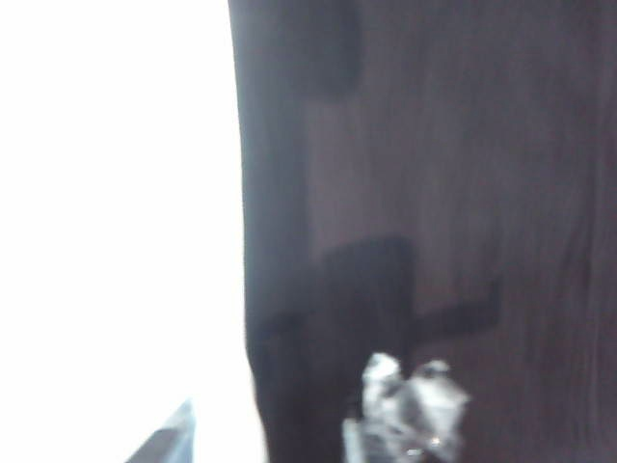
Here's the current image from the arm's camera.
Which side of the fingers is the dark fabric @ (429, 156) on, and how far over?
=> Lining my fingers up with the dark fabric @ (429, 156) takes a sideways move of 2 inches to the right.
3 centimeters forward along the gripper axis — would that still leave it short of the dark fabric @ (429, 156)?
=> Yes
